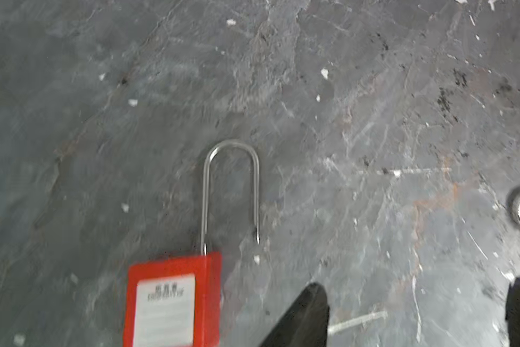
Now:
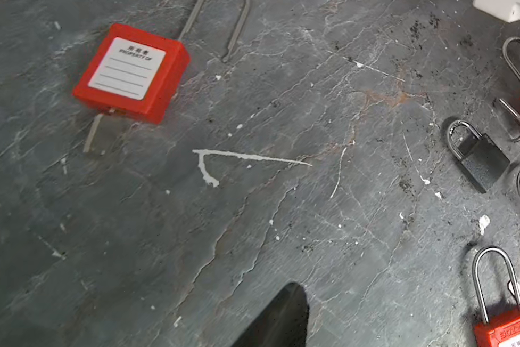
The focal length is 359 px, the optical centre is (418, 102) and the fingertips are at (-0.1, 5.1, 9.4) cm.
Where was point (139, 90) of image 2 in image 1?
[185, 334]
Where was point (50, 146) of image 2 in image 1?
out of view
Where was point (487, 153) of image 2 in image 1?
out of view
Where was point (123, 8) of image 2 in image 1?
[131, 226]
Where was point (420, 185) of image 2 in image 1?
[504, 283]
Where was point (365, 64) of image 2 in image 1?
[403, 168]
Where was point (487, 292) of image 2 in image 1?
out of view
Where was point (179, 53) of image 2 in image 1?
[208, 268]
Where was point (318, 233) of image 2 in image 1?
out of view
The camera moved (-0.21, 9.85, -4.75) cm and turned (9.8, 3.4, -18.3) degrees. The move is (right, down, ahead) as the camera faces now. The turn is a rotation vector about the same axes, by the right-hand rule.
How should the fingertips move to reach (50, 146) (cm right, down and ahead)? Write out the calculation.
In image 1: out of view, so can't triangulate
Estimated depth: about 19.8 cm
Right of the camera: about -20.4 cm
Down from the camera: about 2.3 cm
Offset = (right, down, depth) - fingertips = (-20.4, 2.3, 19.8) - (-0.1, 5.1, 9.4) = (-20.3, -2.8, 10.4) cm
Would the fingertips close on that exact spot? no
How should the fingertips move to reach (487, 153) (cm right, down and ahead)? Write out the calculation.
In image 1: out of view, so can't triangulate
Estimated depth: about 26.5 cm
Right of the camera: about 5.1 cm
Down from the camera: about 3.5 cm
Offset = (right, down, depth) - fingertips = (5.1, 3.5, 26.5) - (-0.1, 5.1, 9.4) = (5.2, -1.6, 17.1) cm
Would the fingertips close on that exact spot? no
